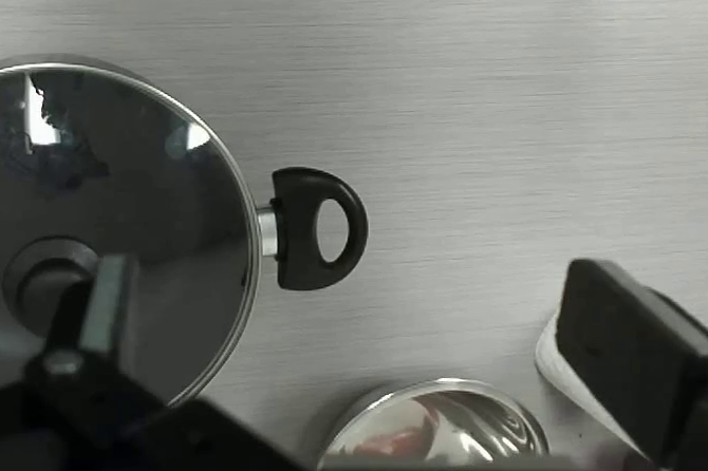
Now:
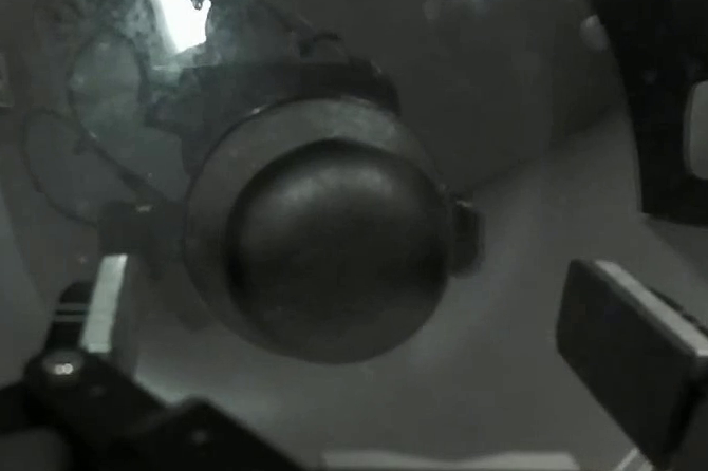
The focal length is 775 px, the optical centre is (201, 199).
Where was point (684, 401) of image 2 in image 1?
on the gripper
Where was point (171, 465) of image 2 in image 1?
on the gripper
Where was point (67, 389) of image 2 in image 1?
on the gripper
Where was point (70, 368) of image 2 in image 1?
on the gripper
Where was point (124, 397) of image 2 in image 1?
on the gripper
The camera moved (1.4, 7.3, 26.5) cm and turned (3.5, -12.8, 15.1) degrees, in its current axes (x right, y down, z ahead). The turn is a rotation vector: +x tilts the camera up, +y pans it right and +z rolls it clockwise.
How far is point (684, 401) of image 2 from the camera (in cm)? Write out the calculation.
Match in image 1: it moves with the camera, so can't triangulate
Estimated depth ≈ 12.3 cm
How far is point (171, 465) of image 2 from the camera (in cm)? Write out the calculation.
Match in image 1: it moves with the camera, so can't triangulate
Estimated depth ≈ 8.9 cm
